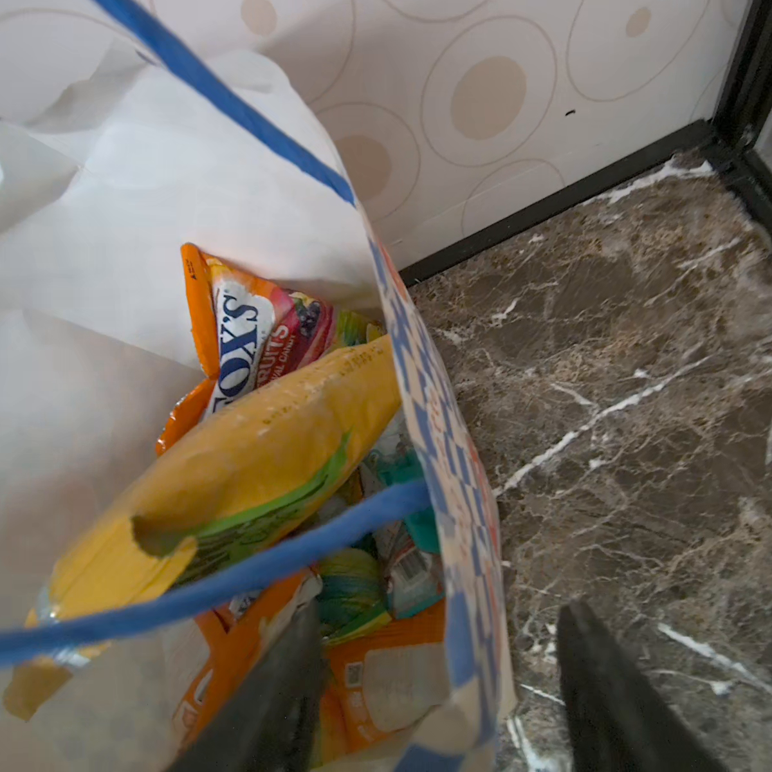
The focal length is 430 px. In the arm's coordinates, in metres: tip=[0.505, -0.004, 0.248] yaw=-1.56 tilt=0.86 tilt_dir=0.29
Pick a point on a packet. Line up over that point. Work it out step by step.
Packet: at (261, 330)
Where the gripper would land: (547, 580)
Gap right in the picture ~ -0.134 m
Gap up in the picture ~ 0.124 m
Picture right, in the arm's axes = (cos(yaw), sin(yaw)) = (cos(-1.56), sin(-1.56)) = (0.011, -1.000)
Picture up, in the arm's axes = (-sin(yaw), cos(yaw)) = (1.000, 0.011)
Move = gap right * picture right + gap up * picture up = -0.134 * (0.011, -1.000) + 0.124 * (1.000, 0.011) = (0.123, 0.135) m
Goal = tip + move = (0.505, -0.004) + (0.123, 0.135) = (0.628, 0.131) m
Length of the move = sqrt(0.123**2 + 0.135**2) = 0.183 m
Lined up before the move (within 0.02 m)? 0.183 >= 0.02, so no
